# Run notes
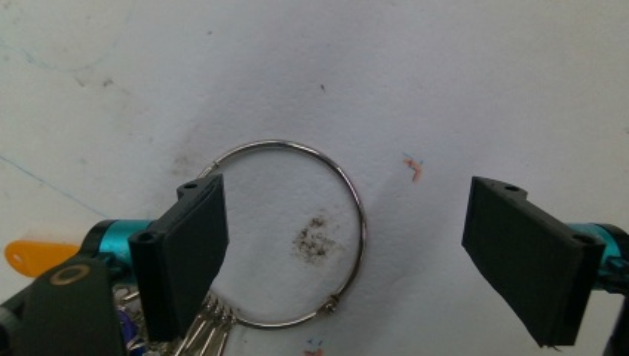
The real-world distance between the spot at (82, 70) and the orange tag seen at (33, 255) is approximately 9.6 cm.
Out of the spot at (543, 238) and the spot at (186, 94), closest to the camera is the spot at (543, 238).
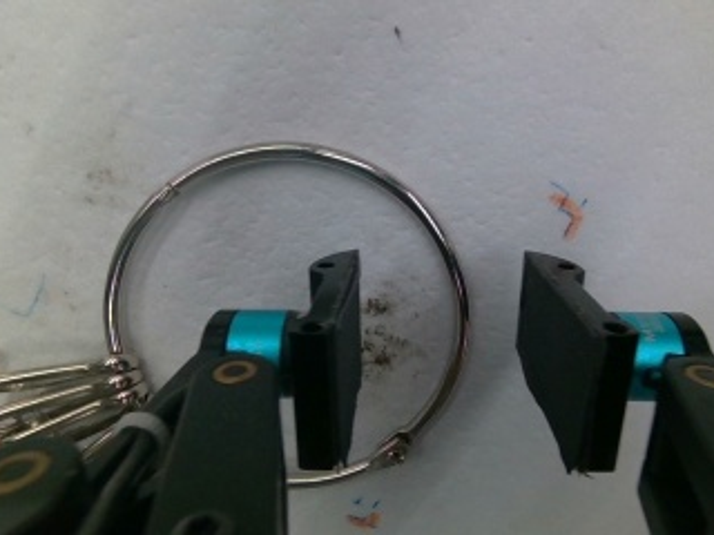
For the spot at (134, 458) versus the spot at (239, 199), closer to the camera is the spot at (134, 458).
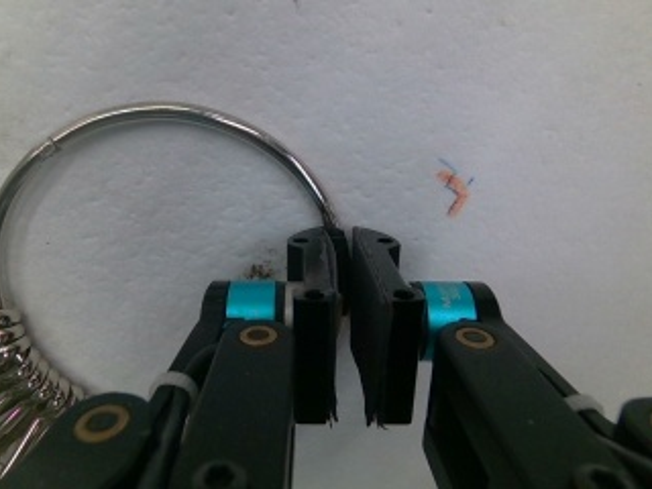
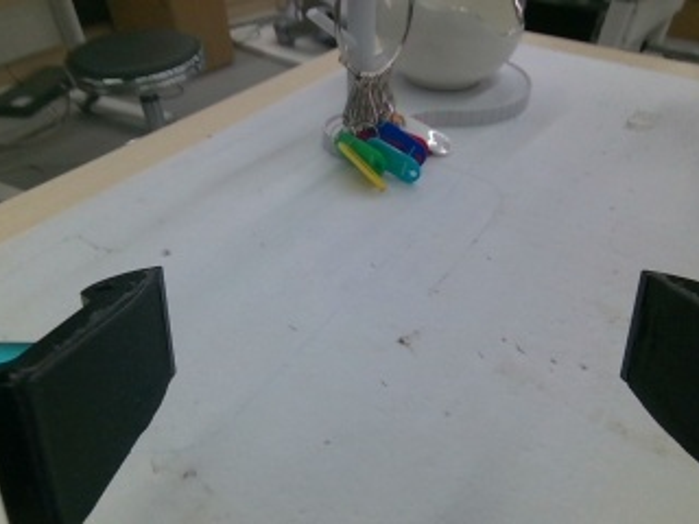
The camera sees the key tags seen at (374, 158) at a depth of 34.6 cm.
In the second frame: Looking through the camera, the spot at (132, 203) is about 11.8 cm away.
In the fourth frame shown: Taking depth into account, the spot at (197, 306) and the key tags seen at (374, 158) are 16.7 cm apart.
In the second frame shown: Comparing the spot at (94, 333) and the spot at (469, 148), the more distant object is the spot at (94, 333).
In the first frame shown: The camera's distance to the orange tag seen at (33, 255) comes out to 16.0 cm.
